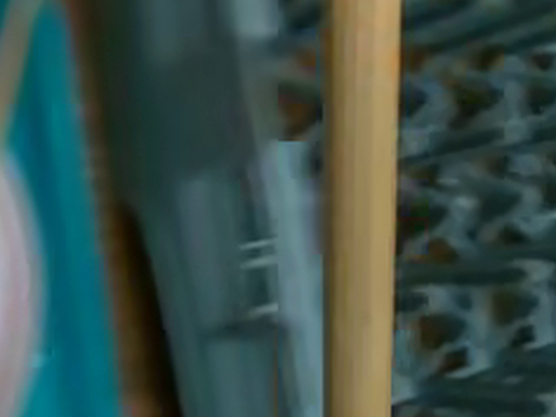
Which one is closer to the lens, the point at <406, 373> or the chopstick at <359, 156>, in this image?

The chopstick at <359, 156>.

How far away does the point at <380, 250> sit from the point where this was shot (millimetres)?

77 millimetres.

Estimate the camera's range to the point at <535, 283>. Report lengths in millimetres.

382 millimetres.

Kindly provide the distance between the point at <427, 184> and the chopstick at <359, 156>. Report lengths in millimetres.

301 millimetres.

